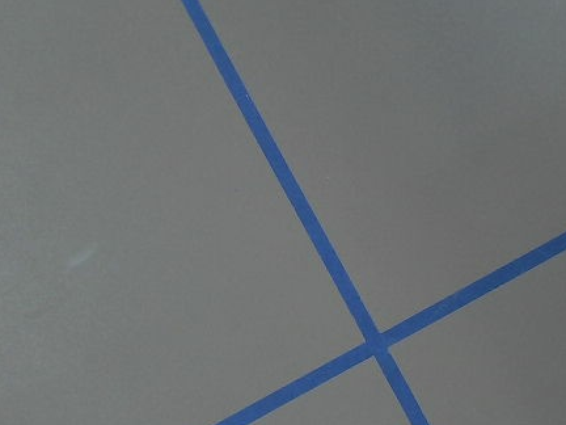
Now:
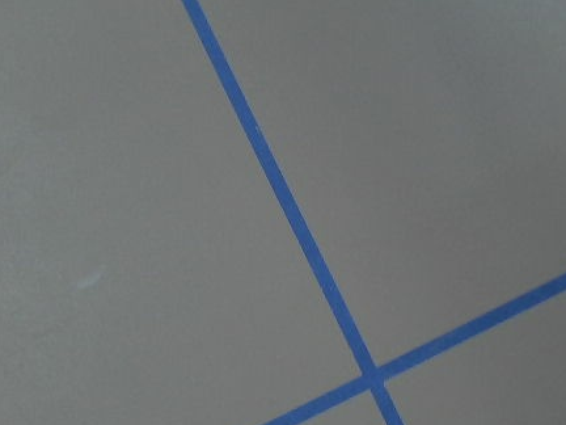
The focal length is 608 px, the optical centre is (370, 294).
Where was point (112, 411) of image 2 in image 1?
[110, 390]
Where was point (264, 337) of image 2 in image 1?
[263, 308]
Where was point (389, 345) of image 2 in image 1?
[392, 311]
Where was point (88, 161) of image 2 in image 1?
[74, 135]
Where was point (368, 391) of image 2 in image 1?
[373, 358]
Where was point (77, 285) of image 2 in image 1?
[69, 262]
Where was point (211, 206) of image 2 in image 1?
[203, 176]
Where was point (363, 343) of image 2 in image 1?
[365, 309]
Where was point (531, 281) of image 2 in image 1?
[534, 239]
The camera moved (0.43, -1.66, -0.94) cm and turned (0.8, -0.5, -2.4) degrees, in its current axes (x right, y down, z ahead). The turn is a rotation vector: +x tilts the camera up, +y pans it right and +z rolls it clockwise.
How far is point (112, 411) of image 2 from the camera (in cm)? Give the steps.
Same point in image 1: (110, 390)
Lens distortion: small
Corrected for the turn = (110, 390) rotated by (-0.8, 0.5, 2.4) degrees = (112, 387)
Parallax in y = 387 - 411 = -24 px
Pixels from centre = 387 - 294 = 93 px
Depth = (focal length × move down - pixels from centre × move ahead) / parallax = (608 × (-1.66) - 93 × (-0.94)) / (-24) = (-1009.28 - (-87.42)) / (-24) = -921.86 / (-24) = 38.4 cm
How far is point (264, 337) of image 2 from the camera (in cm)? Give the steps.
Same point in image 1: (263, 308)
Lens distortion: small
Corrected for the turn = (263, 308) rotated by (-0.8, 0.5, 2.4) degrees = (268, 312)
Parallax in y = 312 - 337 = -25 px
Pixels from centre = 312 - 294 = 18 px
Depth = (focal length × move down - pixels from centre × move ahead) / parallax = (608 × (-1.66) - 18 × (-0.94)) / (-25) = (-1009.28 - (-16.92)) / (-25) = -992.36 / (-25) = 39.7 cm
